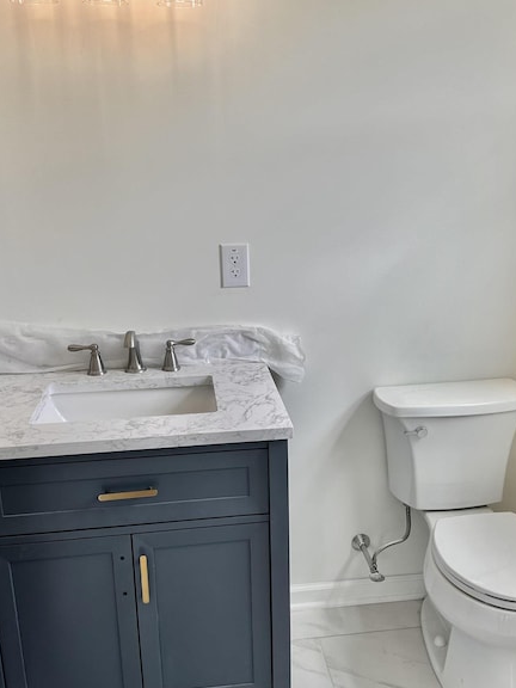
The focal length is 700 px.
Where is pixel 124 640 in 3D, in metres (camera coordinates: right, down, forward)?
(-0.31, 0.70, 1.64)

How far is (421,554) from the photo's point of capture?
229cm

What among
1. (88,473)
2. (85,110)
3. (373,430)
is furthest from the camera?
(373,430)

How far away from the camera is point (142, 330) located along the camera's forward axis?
198 centimetres

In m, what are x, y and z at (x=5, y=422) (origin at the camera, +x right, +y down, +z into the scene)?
(-0.58, 0.18, 1.62)

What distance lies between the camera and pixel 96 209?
74.1 inches

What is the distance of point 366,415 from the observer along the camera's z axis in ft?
6.99

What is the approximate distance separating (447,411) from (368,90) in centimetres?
90

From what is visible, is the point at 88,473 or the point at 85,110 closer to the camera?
the point at 88,473

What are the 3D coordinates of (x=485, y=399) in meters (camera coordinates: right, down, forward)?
(0.65, 0.16, 1.97)

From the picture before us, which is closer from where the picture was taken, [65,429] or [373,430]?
[65,429]

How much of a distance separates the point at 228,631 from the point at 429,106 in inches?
57.6

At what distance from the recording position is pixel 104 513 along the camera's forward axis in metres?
1.56

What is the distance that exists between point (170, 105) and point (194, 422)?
2.74 feet

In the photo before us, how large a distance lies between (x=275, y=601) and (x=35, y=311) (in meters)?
0.99

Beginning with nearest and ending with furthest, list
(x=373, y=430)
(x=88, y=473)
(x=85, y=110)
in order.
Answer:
(x=88, y=473), (x=85, y=110), (x=373, y=430)

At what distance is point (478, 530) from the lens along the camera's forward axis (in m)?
1.89

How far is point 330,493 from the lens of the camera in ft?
7.19

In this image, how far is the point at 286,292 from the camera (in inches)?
78.7

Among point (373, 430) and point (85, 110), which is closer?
point (85, 110)

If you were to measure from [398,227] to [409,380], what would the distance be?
46cm

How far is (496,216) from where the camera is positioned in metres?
2.02

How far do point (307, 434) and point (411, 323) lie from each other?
46 cm
